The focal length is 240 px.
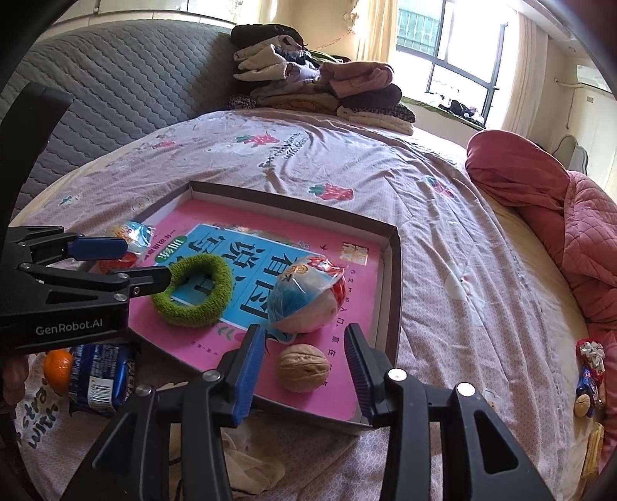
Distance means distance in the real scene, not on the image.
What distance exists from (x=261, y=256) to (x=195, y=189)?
17.3 centimetres

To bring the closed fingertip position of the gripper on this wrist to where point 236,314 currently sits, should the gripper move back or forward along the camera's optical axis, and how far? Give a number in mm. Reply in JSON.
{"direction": "forward", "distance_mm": 62}

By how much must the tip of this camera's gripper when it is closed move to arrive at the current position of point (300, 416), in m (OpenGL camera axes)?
(-0.005, -0.051, 0.008)

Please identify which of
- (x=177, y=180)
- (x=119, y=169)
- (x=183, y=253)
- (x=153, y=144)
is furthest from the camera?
(x=153, y=144)

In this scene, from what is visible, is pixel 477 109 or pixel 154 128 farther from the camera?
pixel 477 109

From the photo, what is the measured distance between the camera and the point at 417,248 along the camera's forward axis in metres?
0.292

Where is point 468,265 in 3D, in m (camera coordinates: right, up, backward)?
(0.228, 0.006, -0.276)

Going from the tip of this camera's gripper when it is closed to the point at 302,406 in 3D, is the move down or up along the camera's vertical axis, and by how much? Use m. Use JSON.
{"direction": "down", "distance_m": 0.055}

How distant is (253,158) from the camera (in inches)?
17.19

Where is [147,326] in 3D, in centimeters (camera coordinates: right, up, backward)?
(-13.7, -4.9, -16.7)

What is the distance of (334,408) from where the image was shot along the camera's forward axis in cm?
14.0

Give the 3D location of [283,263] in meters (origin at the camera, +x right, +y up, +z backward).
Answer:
(-0.023, 0.006, -0.242)

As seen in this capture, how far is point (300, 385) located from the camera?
13.5cm

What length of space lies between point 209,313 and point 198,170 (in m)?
0.339

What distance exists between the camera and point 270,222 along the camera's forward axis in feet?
0.957

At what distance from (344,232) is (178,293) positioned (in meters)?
0.200

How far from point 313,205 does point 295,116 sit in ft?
2.118

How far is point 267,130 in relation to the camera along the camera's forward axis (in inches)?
23.30

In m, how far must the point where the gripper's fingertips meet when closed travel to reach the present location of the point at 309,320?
0.028

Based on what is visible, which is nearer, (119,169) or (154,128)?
(119,169)

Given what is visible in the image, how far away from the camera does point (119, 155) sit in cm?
46.4

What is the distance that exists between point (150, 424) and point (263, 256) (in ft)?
0.676

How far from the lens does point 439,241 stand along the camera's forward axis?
302 millimetres

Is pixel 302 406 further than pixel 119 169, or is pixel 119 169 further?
pixel 119 169

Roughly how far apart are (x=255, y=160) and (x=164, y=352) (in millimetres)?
406

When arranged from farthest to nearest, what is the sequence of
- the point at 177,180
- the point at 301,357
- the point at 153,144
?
the point at 153,144
the point at 177,180
the point at 301,357

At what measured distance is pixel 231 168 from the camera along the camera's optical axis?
1.291ft
